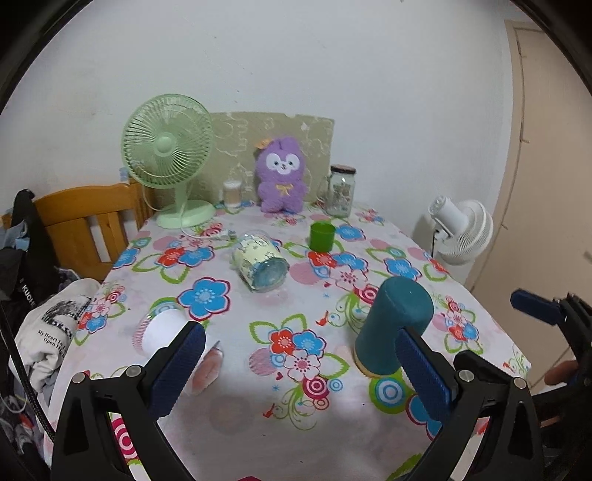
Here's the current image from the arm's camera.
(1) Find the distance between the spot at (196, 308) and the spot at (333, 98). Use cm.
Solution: 68.7 centimetres
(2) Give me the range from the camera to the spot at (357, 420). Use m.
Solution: 0.182 metres
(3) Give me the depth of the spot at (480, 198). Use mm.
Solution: 934 millimetres
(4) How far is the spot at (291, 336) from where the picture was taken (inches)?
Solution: 11.0 inches
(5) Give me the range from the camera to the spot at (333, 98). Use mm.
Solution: 581 millimetres
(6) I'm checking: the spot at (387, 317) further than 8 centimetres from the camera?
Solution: yep
